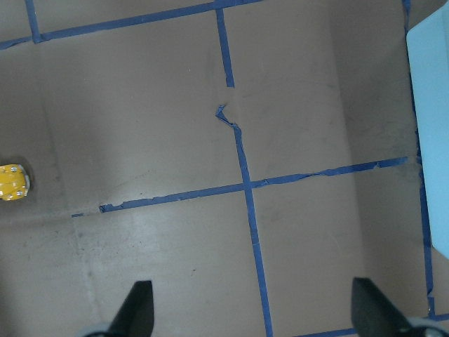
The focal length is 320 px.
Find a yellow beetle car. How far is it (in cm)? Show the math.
Position in the image: (15, 179)
Endpoints: (15, 164), (15, 199)
Size in the image = 199 - 164 = 35 px
True size: about 4.8 cm
Depth = focal length * true size / size in the image = 320 * 4.8 / 35 = 43.9 cm
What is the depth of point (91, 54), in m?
0.428
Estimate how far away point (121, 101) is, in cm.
43.6
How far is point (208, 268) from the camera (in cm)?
46.8
